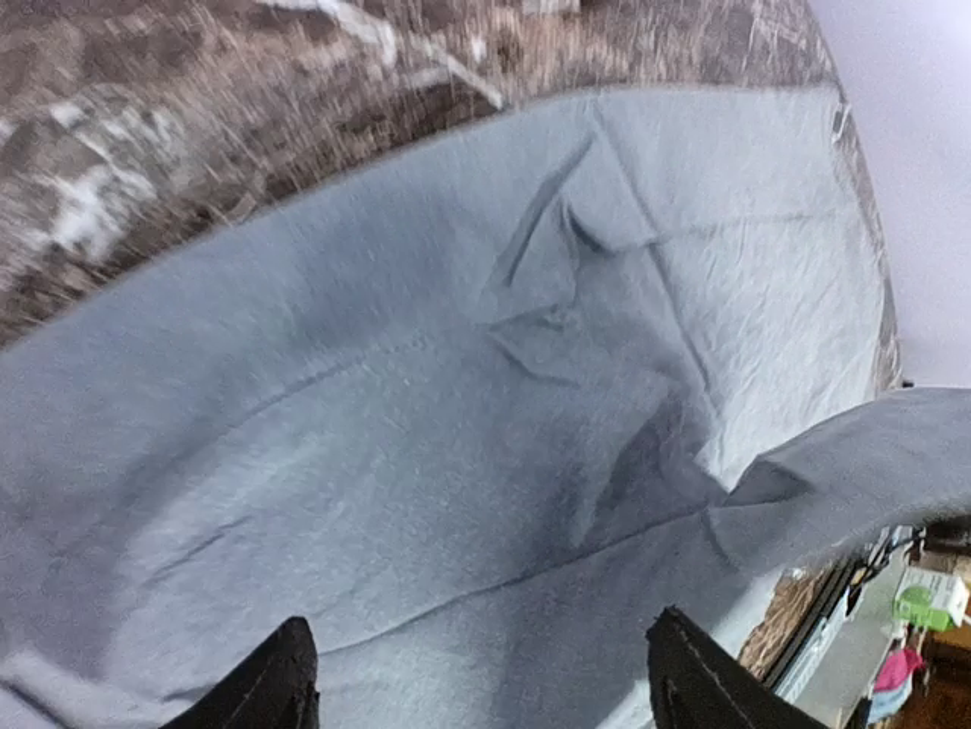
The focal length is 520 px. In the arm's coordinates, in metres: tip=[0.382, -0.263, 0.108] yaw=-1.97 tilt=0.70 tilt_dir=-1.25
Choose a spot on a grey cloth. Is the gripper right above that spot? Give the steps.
Grey cloth: at (440, 410)
Spot straight below the gripper: (350, 539)
Gap right in the picture ≈ 0.032 m
Gap up in the picture ≈ 0.042 m
Picture right, in the arm's axes = (cos(yaw), sin(yaw)) = (cos(-1.97), sin(-1.97)) = (-0.389, -0.921)
Picture up, in the arm's axes = (-sin(yaw), cos(yaw)) = (0.921, -0.389)
Move = gap right × picture right + gap up × picture up = 0.032 × (-0.389, -0.921) + 0.042 × (0.921, -0.389) = (0.026, -0.046) m
New position = tip + move = (0.382, -0.263) + (0.026, -0.046) = (0.408, -0.309) m
Distance to move = √(0.026² + (-0.046)²) = 0.053 m
Lined up (within 0.02 m)? 0.053 ≥ 0.02, so no
